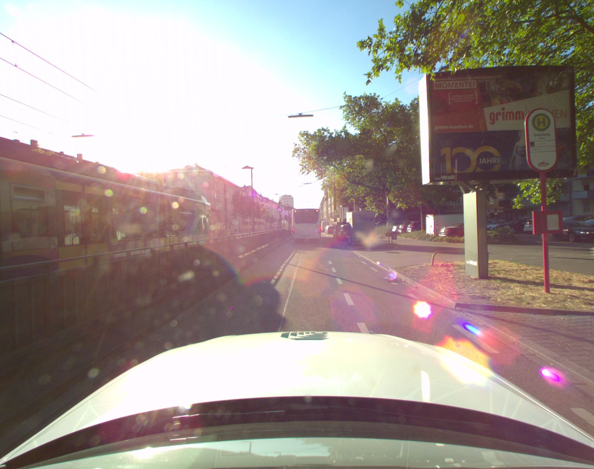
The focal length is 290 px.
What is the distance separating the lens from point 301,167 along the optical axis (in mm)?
38816

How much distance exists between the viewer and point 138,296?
486 centimetres

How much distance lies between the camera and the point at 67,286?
3466 millimetres

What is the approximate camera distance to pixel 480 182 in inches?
297

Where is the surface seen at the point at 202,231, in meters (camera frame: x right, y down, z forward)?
(-5.13, -0.16, 15.50)

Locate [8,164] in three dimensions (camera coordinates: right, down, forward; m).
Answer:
(-5.37, -1.30, 5.33)

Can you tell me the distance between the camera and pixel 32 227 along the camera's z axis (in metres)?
5.95

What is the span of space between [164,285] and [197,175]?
64.0 m

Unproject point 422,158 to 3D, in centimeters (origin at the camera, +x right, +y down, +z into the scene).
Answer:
(342, -203, 761)

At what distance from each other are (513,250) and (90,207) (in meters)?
17.3

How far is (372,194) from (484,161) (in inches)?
1144

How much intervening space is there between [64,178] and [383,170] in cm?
3078

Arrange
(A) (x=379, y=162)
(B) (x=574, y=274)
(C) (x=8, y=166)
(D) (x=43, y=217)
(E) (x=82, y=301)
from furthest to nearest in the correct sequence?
(A) (x=379, y=162)
(B) (x=574, y=274)
(D) (x=43, y=217)
(C) (x=8, y=166)
(E) (x=82, y=301)

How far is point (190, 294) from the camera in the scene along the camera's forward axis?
6121mm

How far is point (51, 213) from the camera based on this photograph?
6178mm

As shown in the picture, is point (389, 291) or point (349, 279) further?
point (349, 279)

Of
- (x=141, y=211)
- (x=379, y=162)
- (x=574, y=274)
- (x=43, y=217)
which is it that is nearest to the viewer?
(x=43, y=217)

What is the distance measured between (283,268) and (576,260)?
10.0 m

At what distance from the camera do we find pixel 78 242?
6.87 meters

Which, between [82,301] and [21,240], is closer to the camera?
[82,301]

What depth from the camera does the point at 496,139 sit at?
7267 millimetres

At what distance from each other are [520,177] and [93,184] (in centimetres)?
1094
